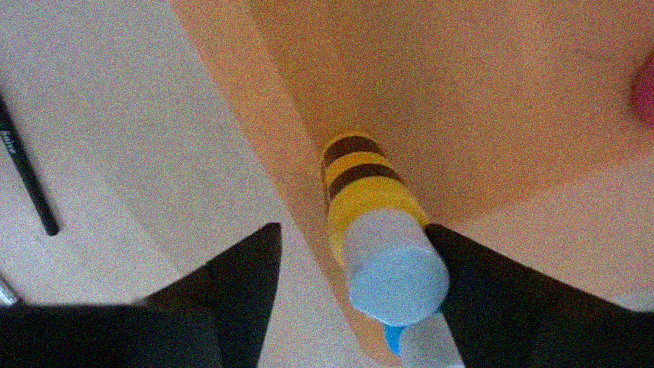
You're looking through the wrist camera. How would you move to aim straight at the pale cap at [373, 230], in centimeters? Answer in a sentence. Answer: To line the gripper up with the pale cap at [373, 230], it should move 0.3 centimeters right and 1.1 centimeters up.
